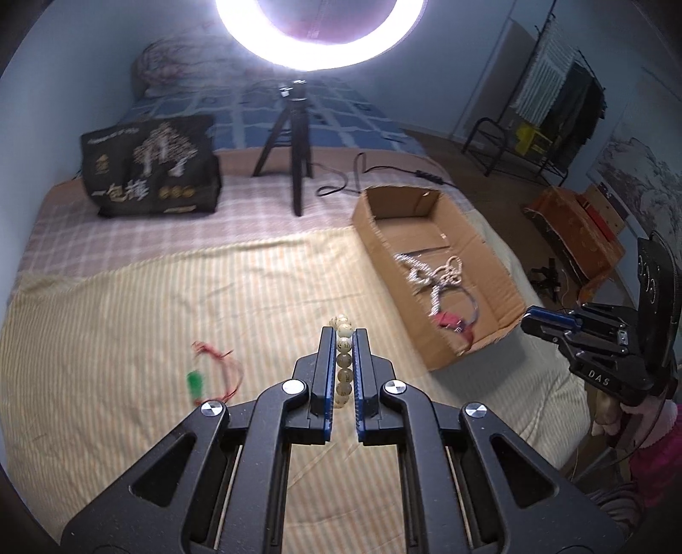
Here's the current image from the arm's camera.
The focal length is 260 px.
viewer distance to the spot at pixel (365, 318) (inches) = 12
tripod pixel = (294, 145)
